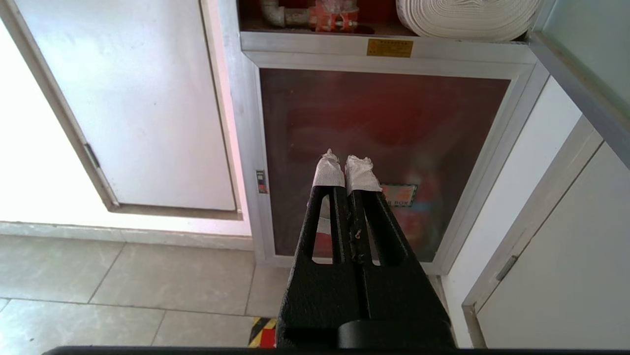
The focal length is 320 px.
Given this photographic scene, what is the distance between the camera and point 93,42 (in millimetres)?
888

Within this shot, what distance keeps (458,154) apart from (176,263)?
1152 millimetres

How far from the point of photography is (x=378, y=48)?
2.124 feet

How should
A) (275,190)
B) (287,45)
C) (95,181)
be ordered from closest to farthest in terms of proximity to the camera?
(287,45) → (275,190) → (95,181)

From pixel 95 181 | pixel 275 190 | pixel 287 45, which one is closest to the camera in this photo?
pixel 287 45

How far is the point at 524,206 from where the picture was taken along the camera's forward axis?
0.714 m

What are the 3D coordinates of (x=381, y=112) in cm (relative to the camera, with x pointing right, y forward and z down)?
(15.3, 74.3, -15.5)

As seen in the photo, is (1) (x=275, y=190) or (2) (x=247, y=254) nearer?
(1) (x=275, y=190)

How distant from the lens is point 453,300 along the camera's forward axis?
1.085 meters

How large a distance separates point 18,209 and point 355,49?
59.91 inches

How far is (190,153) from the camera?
1113 mm

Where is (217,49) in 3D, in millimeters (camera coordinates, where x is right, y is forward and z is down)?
(-269, 861, -352)

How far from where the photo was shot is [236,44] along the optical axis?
0.662 metres

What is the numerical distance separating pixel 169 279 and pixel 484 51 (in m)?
1.296

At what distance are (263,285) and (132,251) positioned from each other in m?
0.599

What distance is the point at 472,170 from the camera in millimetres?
838

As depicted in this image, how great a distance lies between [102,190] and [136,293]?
41.9cm

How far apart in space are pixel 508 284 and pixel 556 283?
0.583 ft

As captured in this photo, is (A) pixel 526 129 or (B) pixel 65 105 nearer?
(A) pixel 526 129

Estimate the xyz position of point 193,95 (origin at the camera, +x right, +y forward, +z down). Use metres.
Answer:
(-0.378, 0.974, -0.255)

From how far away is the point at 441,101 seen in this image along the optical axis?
71.8 cm

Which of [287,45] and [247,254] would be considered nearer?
[287,45]

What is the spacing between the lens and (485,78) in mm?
676
